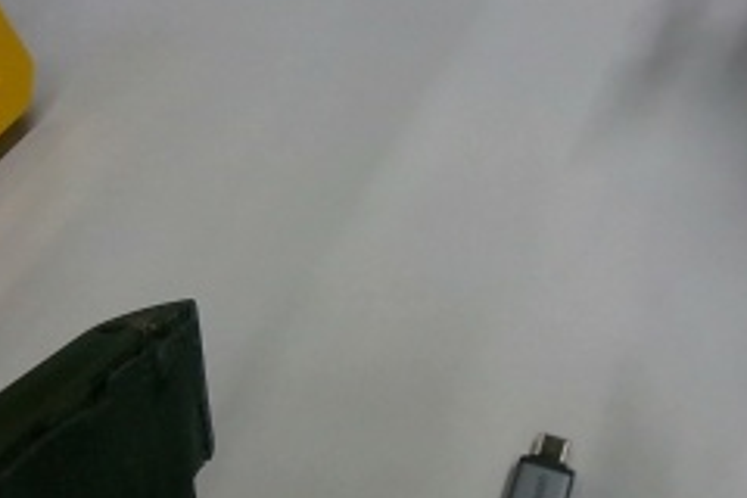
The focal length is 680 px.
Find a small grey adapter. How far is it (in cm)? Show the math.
Location: (536, 493)
Edge pixels: (509, 476), (571, 497)
Apparent size = √((571 − 509)² + (497 − 476)²) = 65 px
True size ≈ 1.6 cm
Depth = focal length × true size / apparent size = 680 × 1.6 / 65 = 16.7 cm
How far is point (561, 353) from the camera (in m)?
0.193
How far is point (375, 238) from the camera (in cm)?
21.6
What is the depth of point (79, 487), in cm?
6.4
